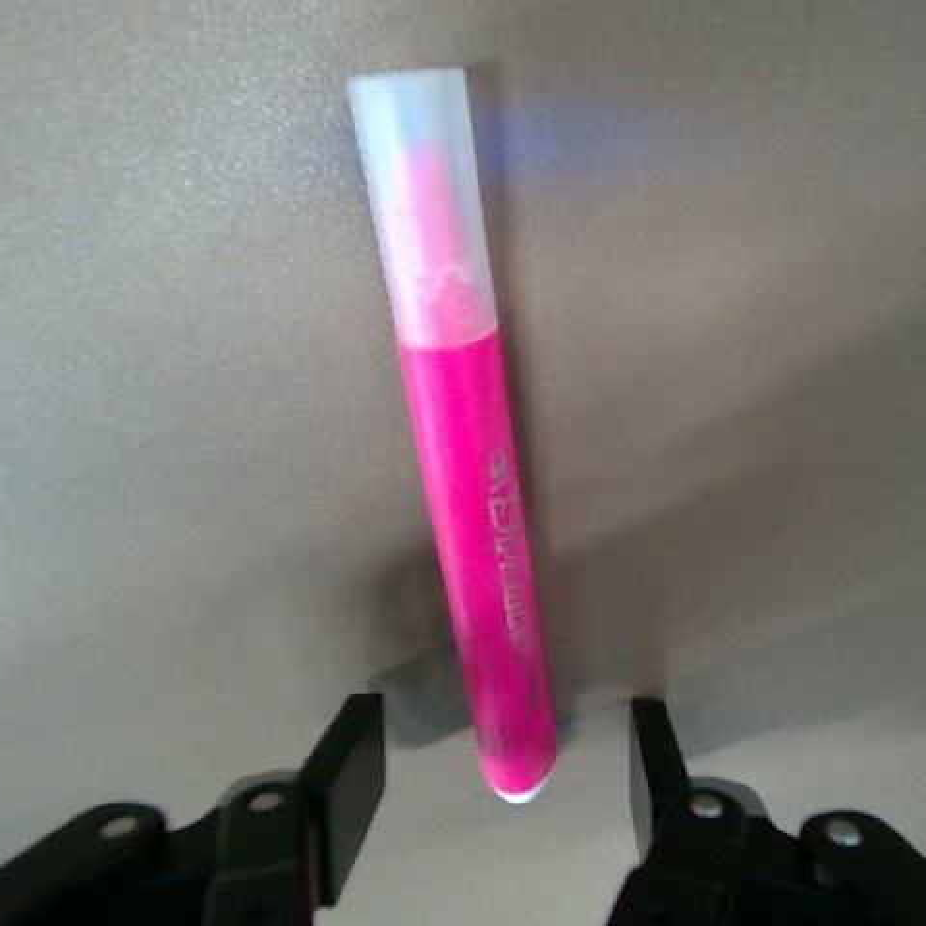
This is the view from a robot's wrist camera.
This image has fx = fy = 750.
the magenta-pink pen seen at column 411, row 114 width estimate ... 0.6 in
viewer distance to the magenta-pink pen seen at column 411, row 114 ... 3.9 in
